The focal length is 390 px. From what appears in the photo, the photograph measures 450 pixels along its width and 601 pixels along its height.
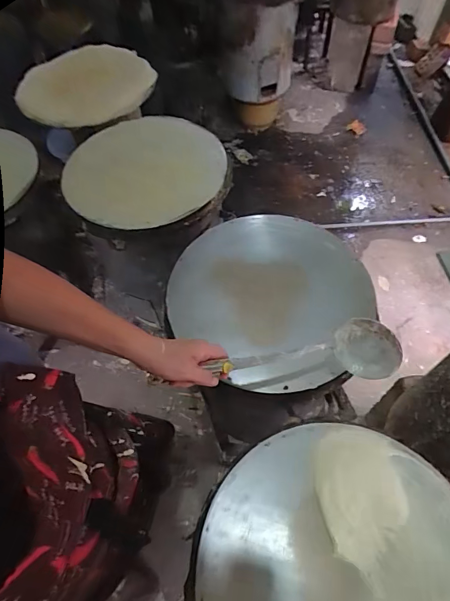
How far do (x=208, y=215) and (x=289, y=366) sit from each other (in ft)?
1.436

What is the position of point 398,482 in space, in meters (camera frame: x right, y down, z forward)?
(0.248, 0.260, 0.557)

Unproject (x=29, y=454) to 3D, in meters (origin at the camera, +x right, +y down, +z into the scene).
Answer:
(-0.138, 0.109, 0.275)

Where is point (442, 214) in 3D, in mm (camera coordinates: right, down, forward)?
(1072, -424, 1920)

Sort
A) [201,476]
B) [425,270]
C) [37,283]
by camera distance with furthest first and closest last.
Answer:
[425,270], [201,476], [37,283]

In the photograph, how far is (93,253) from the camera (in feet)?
4.787

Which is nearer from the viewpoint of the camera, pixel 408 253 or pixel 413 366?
pixel 413 366

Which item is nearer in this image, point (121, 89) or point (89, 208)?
point (89, 208)

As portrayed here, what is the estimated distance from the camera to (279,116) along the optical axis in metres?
2.326

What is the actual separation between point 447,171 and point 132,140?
5.888 ft

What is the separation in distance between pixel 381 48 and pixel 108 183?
2.243 m

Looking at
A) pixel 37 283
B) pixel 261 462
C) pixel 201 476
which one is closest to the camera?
pixel 37 283

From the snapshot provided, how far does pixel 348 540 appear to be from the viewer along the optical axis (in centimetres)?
52.6

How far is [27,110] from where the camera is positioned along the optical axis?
1135 mm

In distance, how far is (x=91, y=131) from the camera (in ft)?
3.591

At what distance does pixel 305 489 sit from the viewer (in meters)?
0.566

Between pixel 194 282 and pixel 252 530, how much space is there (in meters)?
0.442

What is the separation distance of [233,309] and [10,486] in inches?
20.56

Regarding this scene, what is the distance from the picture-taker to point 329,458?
58.1cm

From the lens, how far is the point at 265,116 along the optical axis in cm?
225.7

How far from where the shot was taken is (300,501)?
56.0 cm

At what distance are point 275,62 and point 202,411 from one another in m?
1.755
